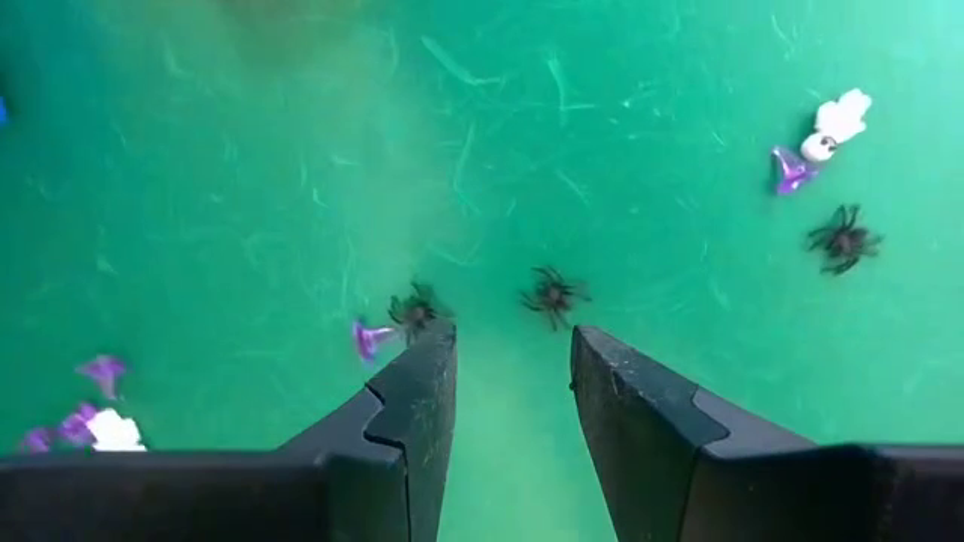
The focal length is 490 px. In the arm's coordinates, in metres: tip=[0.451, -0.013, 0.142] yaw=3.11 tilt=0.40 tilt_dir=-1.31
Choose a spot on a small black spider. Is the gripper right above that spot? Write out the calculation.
Small black spider: at (556, 294)
Where the gripper would land: (534, 312)
Error right in the image: about 0.011 m
Error up in the image: about 0.009 m
Image right, in the arm's axes = (cos(yaw), sin(yaw)) = (cos(3.11), sin(3.11)) = (-1.000, 0.032)
Image up, in the arm's axes = (-sin(yaw), cos(yaw)) = (-0.032, -1.000)
Move = error right * image right + error up * image up = 0.011 * (-1.000, 0.032) + 0.009 * (-0.032, -1.000) = (-0.011, -0.009) m
Goal = tip + move = (0.451, -0.013) + (-0.011, -0.009) = (0.440, -0.022) m
Distance to move = sqrt((-0.011)^2 + (-0.009)^2) = 0.014 m
Lined up (within 0.02 m)? 0.014 < 0.02, so yes
